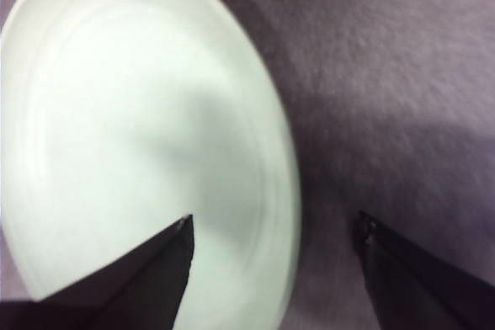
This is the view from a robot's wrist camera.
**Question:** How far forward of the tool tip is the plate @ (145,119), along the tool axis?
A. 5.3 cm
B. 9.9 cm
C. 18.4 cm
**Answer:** A

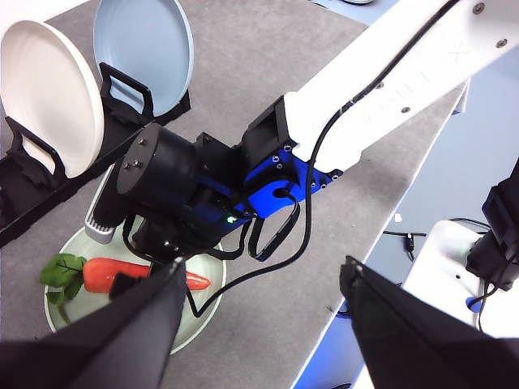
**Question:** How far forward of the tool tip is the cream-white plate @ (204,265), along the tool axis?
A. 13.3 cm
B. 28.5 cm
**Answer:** B

